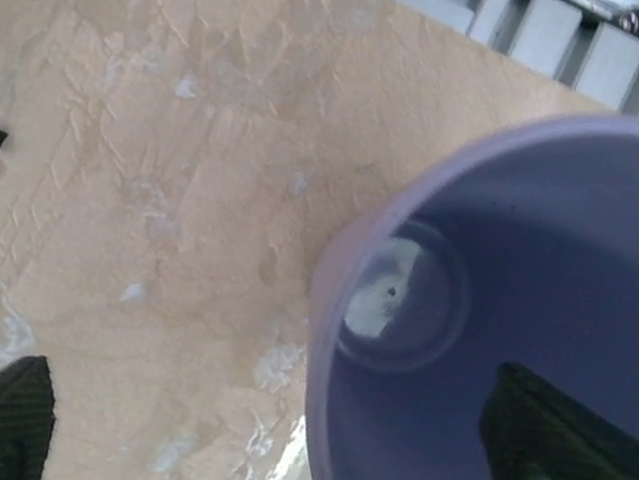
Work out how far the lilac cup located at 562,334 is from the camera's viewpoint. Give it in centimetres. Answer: 15.6 centimetres
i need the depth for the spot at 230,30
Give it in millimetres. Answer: 205 millimetres
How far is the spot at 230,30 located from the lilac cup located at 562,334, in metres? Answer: 0.147 metres
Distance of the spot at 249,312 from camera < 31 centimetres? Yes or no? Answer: yes
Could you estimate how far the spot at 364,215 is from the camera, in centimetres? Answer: 17.2 centimetres
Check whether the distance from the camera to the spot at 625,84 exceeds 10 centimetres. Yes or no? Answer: yes
